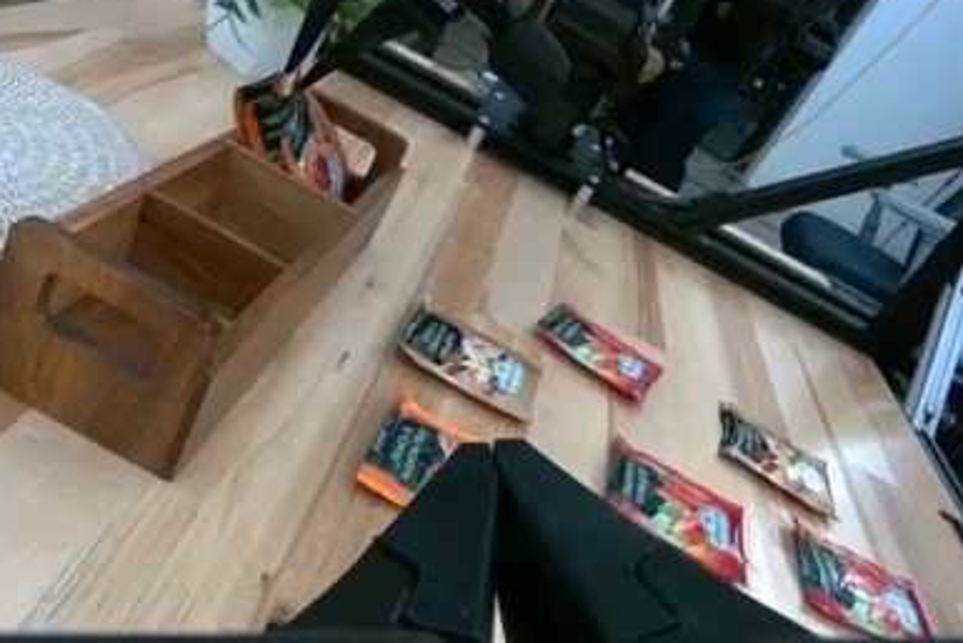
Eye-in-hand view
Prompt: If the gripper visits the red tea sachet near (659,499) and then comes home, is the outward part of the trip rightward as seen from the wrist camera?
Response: Yes.

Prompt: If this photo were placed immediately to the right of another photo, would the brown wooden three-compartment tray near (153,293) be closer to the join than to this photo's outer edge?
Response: Yes.

